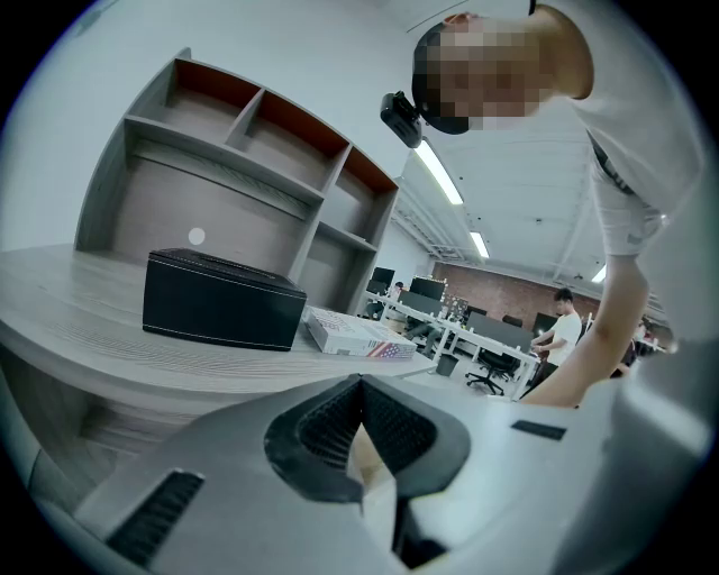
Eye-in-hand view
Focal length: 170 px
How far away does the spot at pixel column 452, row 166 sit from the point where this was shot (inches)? 78.7 in
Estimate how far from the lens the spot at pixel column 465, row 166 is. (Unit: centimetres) 187.7 cm
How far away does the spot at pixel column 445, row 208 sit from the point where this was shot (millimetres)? 3105 mm
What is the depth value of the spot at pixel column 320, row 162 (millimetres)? 523 mm
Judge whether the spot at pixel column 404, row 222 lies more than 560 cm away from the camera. No
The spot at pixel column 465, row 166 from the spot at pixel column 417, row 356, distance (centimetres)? 279.1 cm
